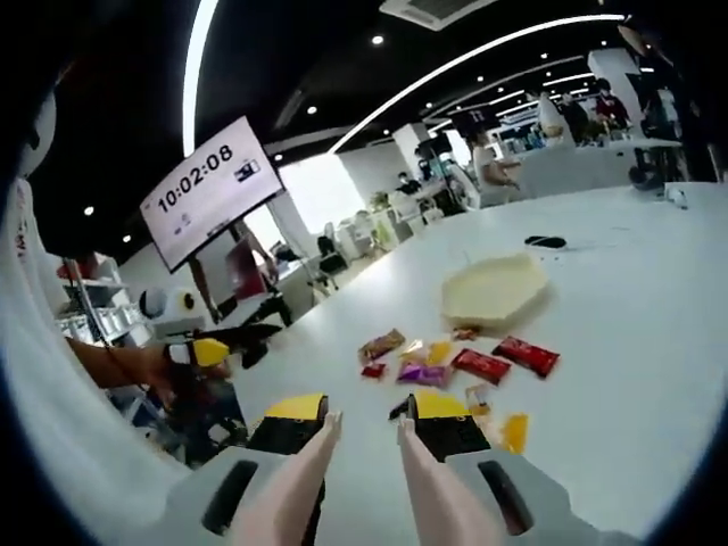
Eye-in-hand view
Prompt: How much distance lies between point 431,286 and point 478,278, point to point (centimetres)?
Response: Best guess: 18.5cm.

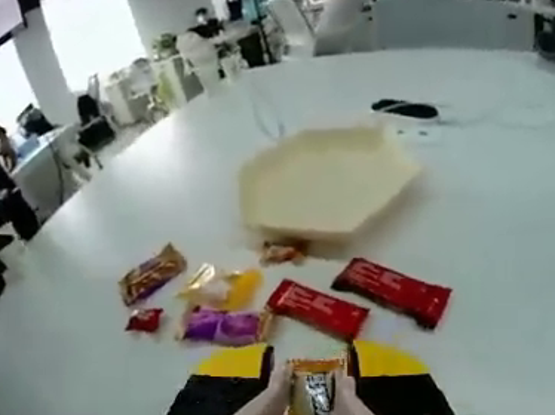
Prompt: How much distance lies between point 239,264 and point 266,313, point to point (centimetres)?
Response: Best guess: 7.6cm.

